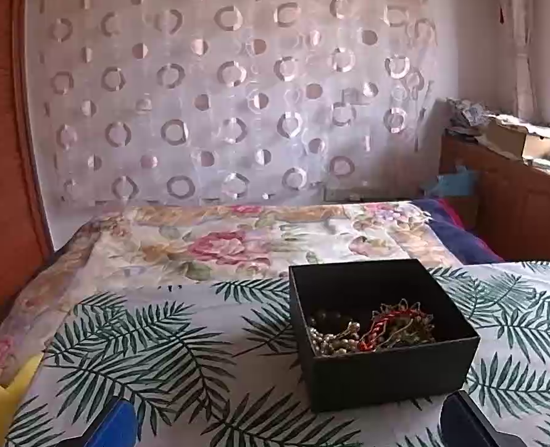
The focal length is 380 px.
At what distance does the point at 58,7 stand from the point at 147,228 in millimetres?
1554

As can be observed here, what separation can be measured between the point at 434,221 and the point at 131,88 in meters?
1.67

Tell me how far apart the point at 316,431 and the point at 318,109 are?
202.7 cm

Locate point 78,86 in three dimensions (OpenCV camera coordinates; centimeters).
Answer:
(-109.8, -81.6, 184.9)

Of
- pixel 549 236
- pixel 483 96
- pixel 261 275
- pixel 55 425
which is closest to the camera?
pixel 55 425

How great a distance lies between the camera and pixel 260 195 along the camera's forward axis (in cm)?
222.2

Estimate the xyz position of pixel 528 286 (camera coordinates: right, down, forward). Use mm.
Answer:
(324, 67, 404)

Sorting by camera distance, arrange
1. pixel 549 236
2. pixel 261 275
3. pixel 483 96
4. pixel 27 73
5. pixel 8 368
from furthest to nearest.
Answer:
pixel 483 96 > pixel 27 73 > pixel 549 236 > pixel 261 275 > pixel 8 368

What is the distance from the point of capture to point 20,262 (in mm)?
1013

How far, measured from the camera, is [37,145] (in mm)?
1910

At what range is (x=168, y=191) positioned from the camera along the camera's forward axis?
7.017 feet

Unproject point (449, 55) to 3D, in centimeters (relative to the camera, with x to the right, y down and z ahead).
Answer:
(103.9, -108.5, 201.3)

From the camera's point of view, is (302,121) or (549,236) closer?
(549,236)

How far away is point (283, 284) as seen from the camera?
426 mm

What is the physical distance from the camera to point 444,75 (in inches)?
80.90

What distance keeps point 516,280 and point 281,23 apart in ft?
6.24

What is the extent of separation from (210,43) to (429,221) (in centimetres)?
144.5

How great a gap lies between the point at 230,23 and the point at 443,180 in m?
1.40

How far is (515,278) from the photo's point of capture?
16.61 inches

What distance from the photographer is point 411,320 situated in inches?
11.75

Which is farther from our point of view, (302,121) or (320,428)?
(302,121)

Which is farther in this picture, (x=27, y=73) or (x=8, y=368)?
(x=27, y=73)

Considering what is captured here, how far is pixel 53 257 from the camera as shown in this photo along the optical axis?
3.724ft
